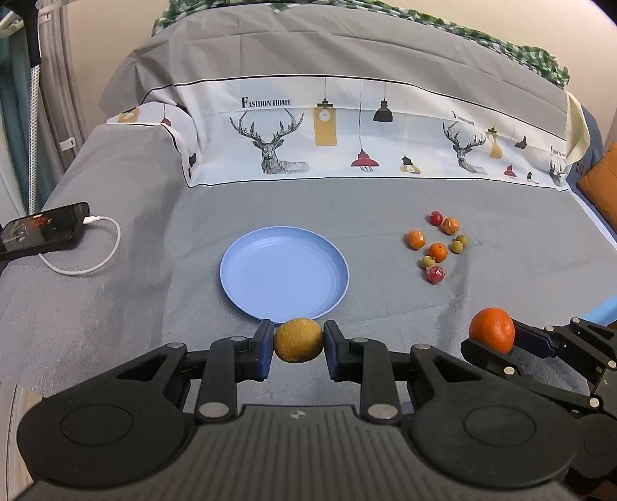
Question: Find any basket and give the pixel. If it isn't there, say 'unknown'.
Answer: unknown

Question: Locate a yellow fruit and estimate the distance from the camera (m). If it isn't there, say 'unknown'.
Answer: 298,340, 0.12 meters

